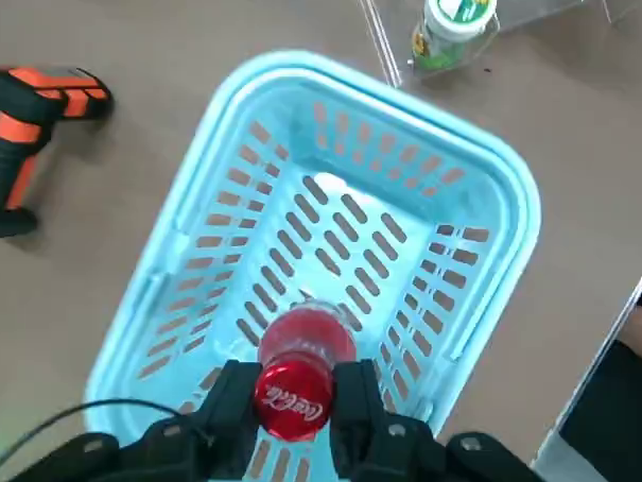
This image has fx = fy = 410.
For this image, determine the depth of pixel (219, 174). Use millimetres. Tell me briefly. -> Along the camera's viewing axis, pixel (219, 174) is 291 millimeters out.
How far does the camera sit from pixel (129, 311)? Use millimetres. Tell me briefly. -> The depth of pixel (129, 311) is 281 millimeters.
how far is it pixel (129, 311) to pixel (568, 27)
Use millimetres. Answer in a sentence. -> A straight line from pixel (129, 311) to pixel (568, 27) would be 497 millimeters long.
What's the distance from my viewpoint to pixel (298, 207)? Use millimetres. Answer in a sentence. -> The distance from the camera to pixel (298, 207) comes out to 450 millimeters.
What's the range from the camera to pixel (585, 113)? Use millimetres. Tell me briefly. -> The camera is separated from pixel (585, 113) by 429 millimeters.
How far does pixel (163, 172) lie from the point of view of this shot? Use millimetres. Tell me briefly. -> From the lens, pixel (163, 172) is about 459 millimeters away.
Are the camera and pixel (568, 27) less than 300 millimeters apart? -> no
